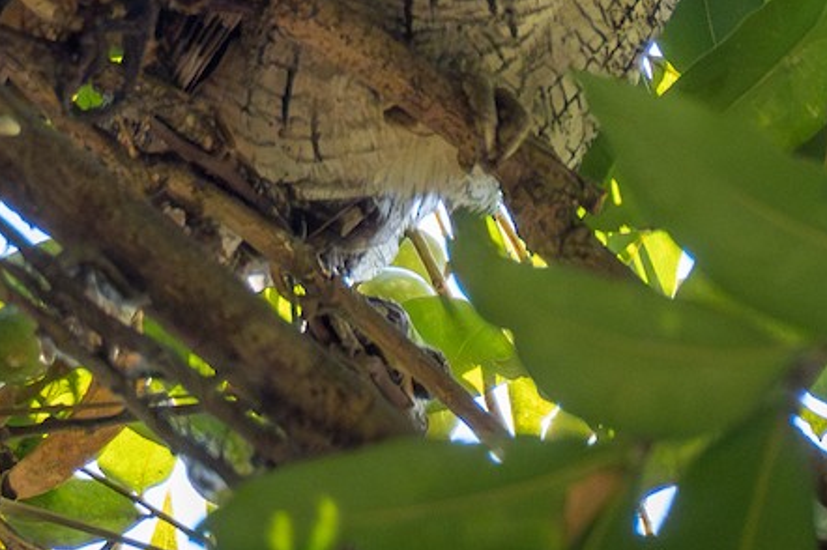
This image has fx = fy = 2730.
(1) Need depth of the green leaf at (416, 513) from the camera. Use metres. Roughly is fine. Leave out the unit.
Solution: 0.54
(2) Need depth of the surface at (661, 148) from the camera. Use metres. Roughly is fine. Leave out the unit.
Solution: 0.55
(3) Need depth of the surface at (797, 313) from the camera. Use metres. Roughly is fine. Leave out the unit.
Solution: 0.54
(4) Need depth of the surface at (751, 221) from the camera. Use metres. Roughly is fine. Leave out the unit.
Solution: 0.54
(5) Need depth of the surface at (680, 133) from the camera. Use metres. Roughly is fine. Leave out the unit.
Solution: 0.55
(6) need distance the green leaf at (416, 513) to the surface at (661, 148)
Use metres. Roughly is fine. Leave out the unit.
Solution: 0.09
